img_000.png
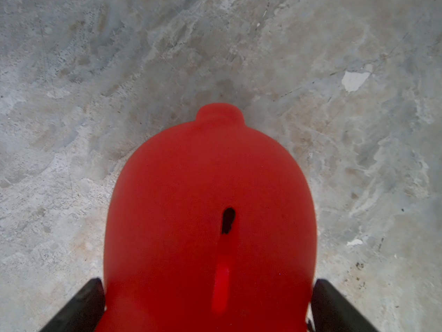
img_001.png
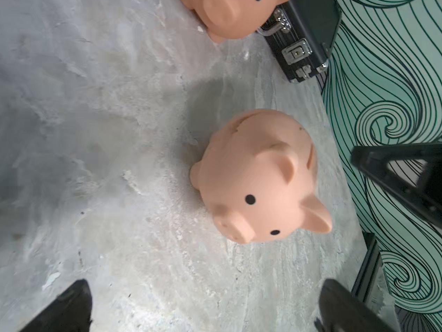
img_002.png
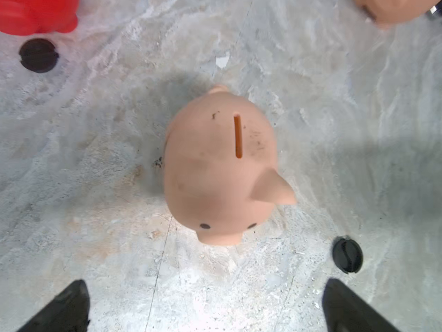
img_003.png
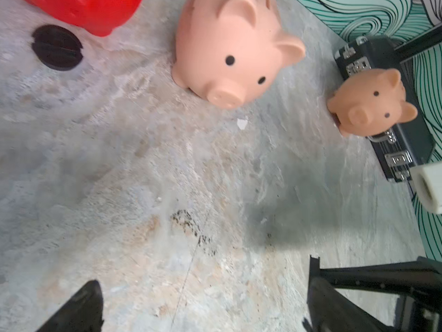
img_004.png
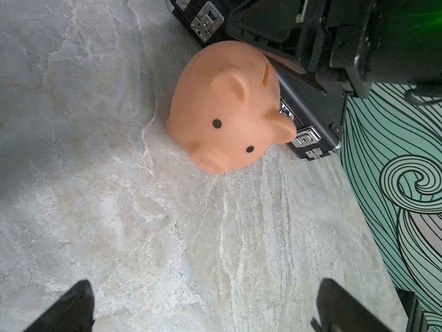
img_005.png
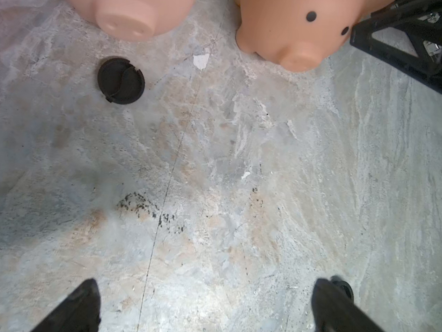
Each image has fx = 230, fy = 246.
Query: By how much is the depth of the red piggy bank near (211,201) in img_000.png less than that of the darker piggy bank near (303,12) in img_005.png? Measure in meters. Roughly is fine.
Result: 0.10 m.
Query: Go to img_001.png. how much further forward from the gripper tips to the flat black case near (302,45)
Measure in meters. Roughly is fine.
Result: 0.33 m.
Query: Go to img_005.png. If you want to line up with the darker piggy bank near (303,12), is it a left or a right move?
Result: Right.
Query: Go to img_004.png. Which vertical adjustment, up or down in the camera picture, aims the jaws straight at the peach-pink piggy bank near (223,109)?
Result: Up.
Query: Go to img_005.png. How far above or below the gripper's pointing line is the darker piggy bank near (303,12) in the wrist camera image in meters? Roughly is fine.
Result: Up by 0.10 m.
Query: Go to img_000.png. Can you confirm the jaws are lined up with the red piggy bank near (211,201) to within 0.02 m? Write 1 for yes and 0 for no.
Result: 0
